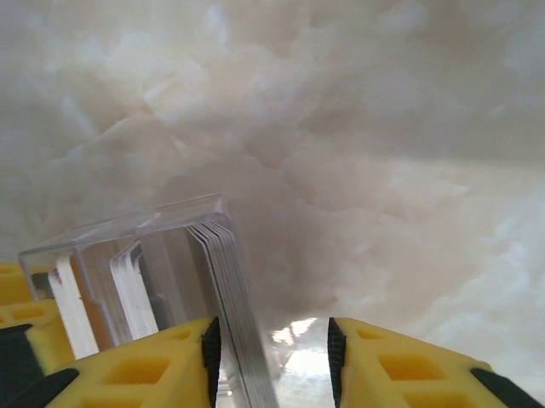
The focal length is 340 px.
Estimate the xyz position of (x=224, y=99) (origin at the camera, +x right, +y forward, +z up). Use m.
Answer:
(-0.022, 0.156, 0.050)

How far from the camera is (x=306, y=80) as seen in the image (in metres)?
0.148

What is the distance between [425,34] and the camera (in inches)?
5.37

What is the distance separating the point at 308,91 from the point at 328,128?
0.019 meters

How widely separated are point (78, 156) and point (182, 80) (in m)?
0.070

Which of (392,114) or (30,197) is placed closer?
(392,114)

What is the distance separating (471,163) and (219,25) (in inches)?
4.97

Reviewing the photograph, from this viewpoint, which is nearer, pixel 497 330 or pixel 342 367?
pixel 342 367

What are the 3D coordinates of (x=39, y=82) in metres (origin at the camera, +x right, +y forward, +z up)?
(-0.120, 0.170, 0.065)

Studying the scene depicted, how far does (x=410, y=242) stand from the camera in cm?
15.2

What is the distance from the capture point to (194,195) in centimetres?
16.6

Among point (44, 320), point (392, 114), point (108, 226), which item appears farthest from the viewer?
point (108, 226)

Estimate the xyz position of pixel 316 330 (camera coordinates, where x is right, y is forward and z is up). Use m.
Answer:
(0.022, 0.167, -0.061)

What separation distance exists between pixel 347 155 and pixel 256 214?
0.051 meters

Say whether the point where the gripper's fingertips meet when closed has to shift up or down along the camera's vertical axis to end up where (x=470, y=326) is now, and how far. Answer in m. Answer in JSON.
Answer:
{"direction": "down", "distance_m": 0.020}

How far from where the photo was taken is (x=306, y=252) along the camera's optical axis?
161 mm

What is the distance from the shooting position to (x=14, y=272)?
16.0 cm

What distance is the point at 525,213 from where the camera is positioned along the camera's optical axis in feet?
0.464

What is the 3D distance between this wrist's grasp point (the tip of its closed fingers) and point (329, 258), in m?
0.072

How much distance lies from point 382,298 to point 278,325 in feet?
0.175

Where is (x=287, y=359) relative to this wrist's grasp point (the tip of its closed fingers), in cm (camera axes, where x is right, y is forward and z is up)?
(0.7, 7.9, -4.3)

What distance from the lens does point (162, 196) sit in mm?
169

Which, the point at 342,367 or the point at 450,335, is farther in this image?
the point at 450,335

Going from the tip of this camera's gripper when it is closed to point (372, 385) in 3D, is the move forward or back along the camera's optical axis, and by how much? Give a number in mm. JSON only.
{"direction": "back", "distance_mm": 35}

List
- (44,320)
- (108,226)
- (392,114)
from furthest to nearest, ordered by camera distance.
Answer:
1. (108,226)
2. (392,114)
3. (44,320)

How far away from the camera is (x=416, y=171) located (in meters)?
0.146
